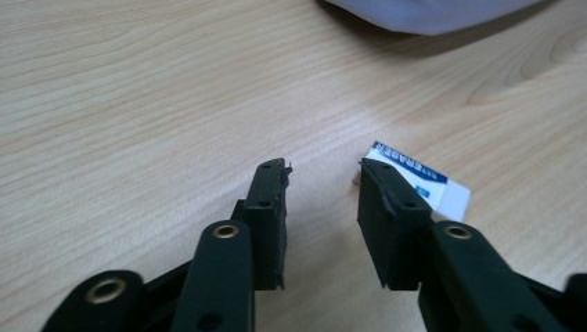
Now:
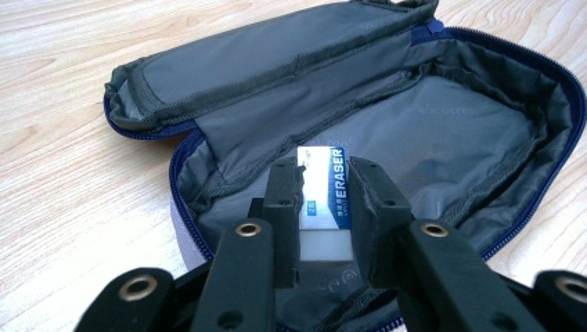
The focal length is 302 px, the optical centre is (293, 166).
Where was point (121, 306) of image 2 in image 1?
on the gripper
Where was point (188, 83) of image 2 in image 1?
out of view
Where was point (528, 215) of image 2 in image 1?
out of view
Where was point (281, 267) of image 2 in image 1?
on the gripper
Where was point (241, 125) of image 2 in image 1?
out of view
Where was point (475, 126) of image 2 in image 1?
out of view
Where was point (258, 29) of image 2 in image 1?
out of view
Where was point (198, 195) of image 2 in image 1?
out of view
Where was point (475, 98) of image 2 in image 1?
out of view
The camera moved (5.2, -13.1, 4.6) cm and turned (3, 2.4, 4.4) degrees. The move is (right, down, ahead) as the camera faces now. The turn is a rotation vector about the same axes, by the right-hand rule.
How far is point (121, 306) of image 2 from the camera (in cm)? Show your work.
In image 1: it moves with the camera, so can't triangulate
Estimated depth ≈ 5.3 cm
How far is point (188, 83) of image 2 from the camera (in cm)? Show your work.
In image 1: out of view, so can't triangulate
Estimated depth ≈ 16.4 cm
